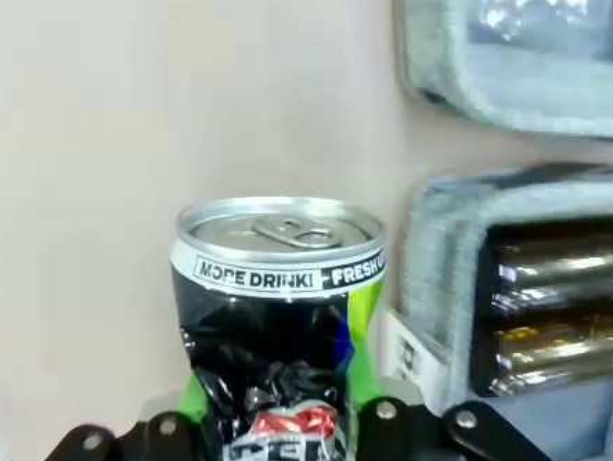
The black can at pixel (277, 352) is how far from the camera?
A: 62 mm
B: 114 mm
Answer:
B: 114 mm
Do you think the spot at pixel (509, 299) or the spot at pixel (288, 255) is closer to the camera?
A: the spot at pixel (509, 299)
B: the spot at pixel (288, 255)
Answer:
B: the spot at pixel (288, 255)
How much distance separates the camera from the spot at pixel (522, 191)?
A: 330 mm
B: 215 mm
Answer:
B: 215 mm
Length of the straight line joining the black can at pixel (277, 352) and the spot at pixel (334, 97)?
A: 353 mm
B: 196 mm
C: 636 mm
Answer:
B: 196 mm
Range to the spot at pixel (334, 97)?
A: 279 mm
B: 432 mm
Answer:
A: 279 mm
